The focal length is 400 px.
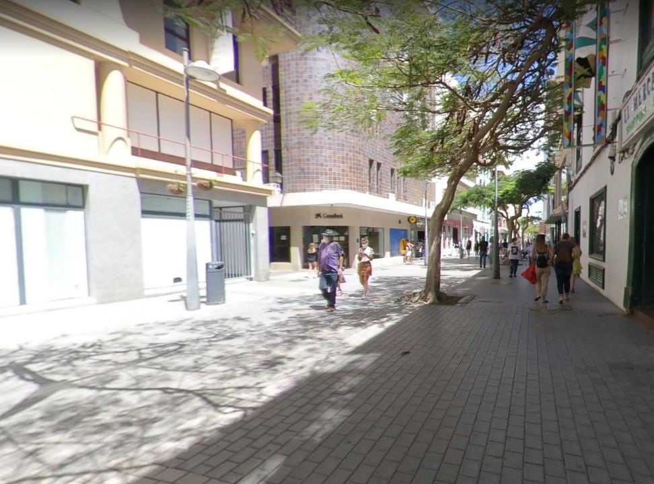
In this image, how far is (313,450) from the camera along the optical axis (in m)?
3.18

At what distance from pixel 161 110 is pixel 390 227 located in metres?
19.1

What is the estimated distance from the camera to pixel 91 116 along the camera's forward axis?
10.8 metres

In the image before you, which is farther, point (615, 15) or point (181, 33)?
point (181, 33)

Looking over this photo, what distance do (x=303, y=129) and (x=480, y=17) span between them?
14438mm

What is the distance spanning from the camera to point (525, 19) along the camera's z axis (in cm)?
775

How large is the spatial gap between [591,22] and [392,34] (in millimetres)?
4442

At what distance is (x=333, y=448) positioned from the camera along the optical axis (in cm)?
321

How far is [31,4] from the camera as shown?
9.18 metres

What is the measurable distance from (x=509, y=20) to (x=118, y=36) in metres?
9.78

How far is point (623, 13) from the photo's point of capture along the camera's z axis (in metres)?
8.21

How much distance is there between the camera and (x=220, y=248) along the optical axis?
14.9m

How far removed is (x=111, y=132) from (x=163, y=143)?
7.64 feet

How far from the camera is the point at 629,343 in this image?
5957 mm

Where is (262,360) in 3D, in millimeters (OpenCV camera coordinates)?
(-897, 1657, 5570)

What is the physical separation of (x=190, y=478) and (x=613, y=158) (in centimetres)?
1040

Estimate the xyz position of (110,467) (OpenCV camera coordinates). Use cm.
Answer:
(-163, 170, 301)

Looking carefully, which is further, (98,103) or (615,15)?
(98,103)

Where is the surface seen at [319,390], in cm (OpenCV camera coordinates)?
(-8, 165, 442)

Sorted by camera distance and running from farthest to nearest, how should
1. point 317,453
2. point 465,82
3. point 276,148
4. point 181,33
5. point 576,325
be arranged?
point 276,148 → point 181,33 → point 465,82 → point 576,325 → point 317,453

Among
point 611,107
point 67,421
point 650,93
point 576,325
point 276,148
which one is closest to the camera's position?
point 67,421

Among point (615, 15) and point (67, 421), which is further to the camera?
point (615, 15)

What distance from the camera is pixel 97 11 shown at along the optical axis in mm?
10438
